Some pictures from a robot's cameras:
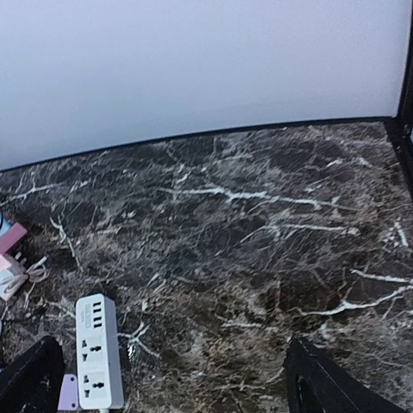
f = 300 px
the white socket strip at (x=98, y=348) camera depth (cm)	34.3
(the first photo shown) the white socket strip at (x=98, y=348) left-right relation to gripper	left
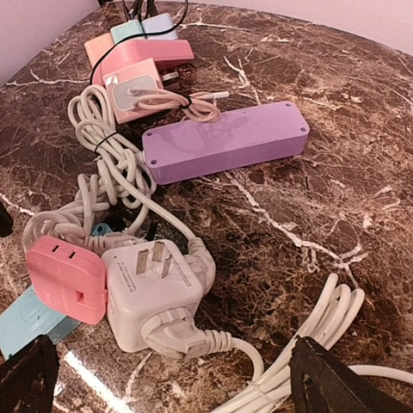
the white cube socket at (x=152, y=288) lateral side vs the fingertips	left
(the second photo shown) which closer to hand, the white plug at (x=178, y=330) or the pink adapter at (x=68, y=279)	white plug
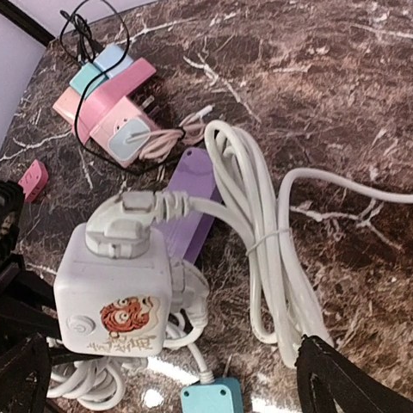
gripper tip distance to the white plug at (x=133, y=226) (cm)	6.7
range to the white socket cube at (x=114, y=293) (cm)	13.0
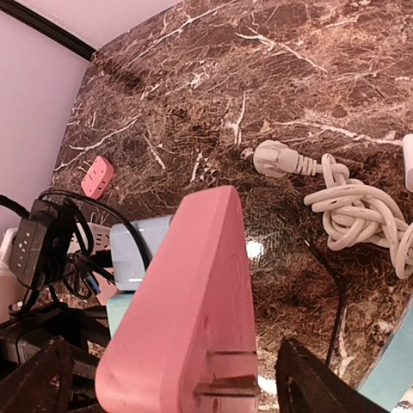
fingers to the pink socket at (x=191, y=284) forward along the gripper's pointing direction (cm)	2.2
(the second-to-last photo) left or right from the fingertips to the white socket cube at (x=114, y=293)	left
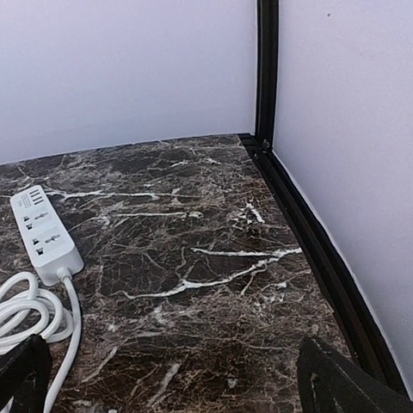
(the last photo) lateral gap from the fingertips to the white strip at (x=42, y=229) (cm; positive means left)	+14.7
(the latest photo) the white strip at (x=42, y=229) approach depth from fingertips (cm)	20.2
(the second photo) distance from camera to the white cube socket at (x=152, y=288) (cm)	17.7
